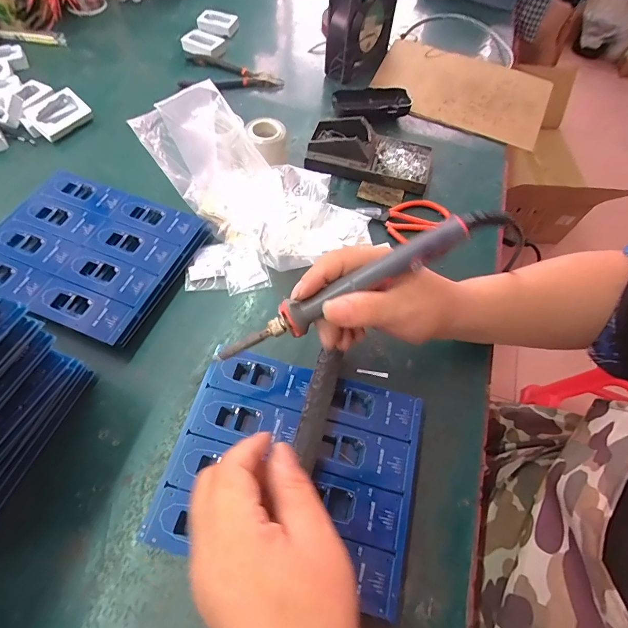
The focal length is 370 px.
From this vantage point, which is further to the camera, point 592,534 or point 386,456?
point 386,456

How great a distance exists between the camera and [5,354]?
0.234 m

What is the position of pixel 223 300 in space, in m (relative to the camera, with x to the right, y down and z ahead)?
(-0.095, -0.014, 0.388)

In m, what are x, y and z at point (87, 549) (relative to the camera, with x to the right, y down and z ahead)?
(-0.174, 0.180, 0.280)

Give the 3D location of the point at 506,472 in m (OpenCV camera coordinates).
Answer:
(0.206, 0.169, 0.387)

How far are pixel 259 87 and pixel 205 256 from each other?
0.330 metres

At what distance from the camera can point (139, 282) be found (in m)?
0.363

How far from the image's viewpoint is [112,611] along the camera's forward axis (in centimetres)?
26.2

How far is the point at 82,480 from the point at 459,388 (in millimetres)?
349

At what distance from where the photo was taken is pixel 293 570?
0.167 metres

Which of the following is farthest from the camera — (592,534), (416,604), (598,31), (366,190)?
(598,31)

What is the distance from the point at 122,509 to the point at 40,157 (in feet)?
1.509

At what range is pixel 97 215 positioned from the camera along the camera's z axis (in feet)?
1.303

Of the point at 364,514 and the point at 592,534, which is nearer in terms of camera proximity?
the point at 592,534

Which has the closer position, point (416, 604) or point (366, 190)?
point (416, 604)

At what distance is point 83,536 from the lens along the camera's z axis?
283 mm

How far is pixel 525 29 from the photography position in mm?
1264

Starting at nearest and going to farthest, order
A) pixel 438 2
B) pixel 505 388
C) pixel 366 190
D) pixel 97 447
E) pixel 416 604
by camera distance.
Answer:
pixel 416 604
pixel 97 447
pixel 366 190
pixel 438 2
pixel 505 388

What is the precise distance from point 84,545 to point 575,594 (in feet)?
1.128

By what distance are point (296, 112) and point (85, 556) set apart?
22.52 inches

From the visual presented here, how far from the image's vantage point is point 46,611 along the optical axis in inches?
10.23

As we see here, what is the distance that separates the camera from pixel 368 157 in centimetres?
46.7

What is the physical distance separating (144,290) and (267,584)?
0.283 m
